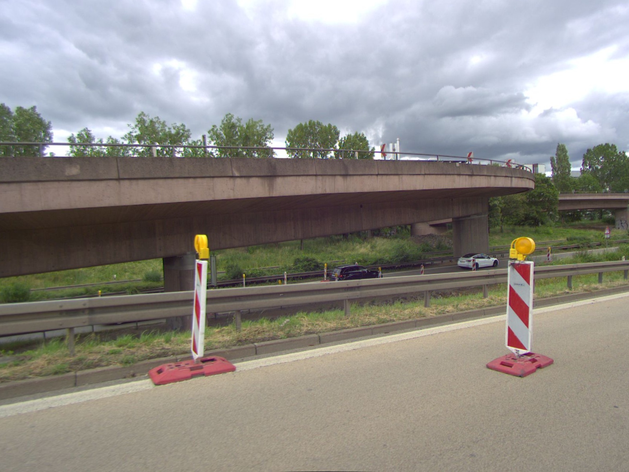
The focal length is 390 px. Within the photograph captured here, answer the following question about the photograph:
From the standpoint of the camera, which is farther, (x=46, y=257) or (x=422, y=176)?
(x=422, y=176)

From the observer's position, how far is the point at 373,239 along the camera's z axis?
61.4m

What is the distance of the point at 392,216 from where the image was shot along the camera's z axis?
72.3 ft

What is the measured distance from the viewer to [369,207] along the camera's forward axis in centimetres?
2068

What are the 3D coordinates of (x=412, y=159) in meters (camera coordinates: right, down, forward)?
(4.22, -3.14, 16.45)

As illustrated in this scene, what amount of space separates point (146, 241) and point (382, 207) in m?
12.3

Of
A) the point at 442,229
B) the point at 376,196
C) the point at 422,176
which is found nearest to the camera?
the point at 422,176

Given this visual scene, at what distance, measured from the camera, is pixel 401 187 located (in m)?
16.1

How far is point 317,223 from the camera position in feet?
60.3

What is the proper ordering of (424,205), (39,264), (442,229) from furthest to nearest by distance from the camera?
(442,229), (424,205), (39,264)

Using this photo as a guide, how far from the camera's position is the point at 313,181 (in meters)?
13.4

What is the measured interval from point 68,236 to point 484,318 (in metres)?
12.8

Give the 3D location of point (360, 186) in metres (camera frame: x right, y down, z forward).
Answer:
(1.75, -1.81, 14.64)

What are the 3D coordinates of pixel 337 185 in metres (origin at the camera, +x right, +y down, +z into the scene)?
(0.83, -1.75, 13.93)

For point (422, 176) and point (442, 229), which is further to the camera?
point (442, 229)

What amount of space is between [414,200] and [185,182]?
1582cm

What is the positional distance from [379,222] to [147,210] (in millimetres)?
12517

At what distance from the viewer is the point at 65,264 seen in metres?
13.0

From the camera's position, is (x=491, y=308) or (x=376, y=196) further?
(x=376, y=196)

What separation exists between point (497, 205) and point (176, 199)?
67.5 m

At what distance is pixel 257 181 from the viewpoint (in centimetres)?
1216

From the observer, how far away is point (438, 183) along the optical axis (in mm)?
17857

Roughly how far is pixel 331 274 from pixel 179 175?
66.7 ft
